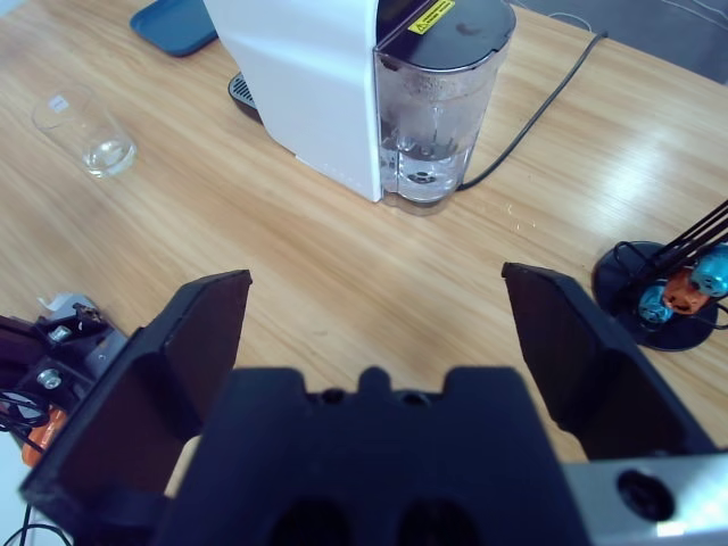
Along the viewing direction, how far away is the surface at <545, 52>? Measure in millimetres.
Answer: That's 464 mm.
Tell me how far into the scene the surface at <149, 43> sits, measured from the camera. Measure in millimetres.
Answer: About 530 mm from the camera.
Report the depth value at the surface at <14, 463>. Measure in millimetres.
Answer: 294 mm from the camera.
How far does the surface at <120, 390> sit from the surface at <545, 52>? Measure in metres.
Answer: Approximately 0.603 m.
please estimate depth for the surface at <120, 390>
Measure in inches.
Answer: The surface at <120, 390> sits about 2.5 in away.
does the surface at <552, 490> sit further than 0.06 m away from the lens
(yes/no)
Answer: No
